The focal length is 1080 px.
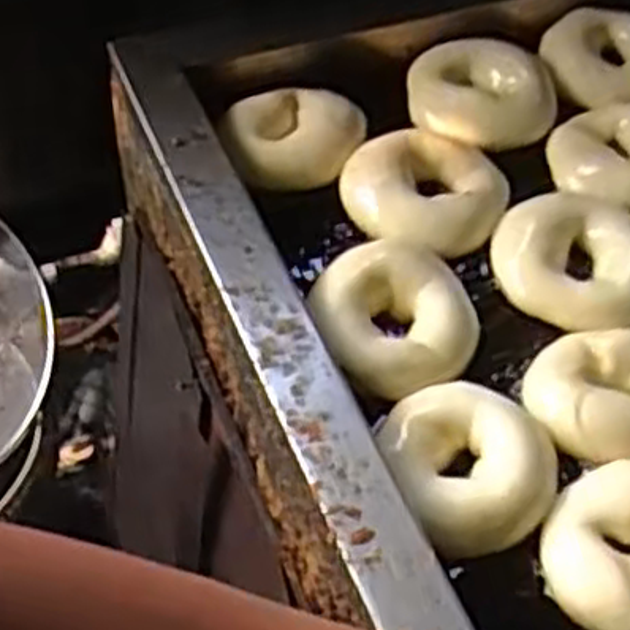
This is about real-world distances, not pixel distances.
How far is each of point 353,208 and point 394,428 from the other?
0.17 metres

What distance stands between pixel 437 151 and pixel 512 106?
0.07 m

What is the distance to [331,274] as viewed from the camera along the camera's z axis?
63.8 cm

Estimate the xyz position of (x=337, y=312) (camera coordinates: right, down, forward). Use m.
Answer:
(0.013, -0.001, 0.613)

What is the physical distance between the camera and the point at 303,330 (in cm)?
57.8

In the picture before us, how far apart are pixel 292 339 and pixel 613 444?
0.18m

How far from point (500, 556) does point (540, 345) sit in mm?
140

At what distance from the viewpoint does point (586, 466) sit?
23.07 inches

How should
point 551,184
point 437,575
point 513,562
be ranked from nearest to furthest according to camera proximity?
point 437,575 → point 513,562 → point 551,184

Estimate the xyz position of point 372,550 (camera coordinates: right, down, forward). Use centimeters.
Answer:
(2.7, 11.0, 49.8)

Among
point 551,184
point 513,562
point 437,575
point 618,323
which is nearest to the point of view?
point 437,575

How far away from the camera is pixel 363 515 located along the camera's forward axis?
0.51 m

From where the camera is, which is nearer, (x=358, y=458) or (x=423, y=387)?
(x=358, y=458)

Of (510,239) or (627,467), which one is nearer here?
(627,467)

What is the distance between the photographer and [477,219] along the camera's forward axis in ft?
2.26

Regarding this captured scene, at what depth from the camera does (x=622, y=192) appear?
2.383ft

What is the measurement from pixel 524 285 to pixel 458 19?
0.759ft

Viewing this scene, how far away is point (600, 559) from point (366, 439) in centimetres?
13.5

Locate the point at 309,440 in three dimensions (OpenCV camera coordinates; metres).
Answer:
(-0.003, 0.063, 0.534)

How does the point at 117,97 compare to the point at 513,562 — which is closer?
the point at 513,562

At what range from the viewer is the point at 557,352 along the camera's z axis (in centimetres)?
62.9

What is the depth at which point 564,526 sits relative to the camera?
0.56m

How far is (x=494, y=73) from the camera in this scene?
0.77m
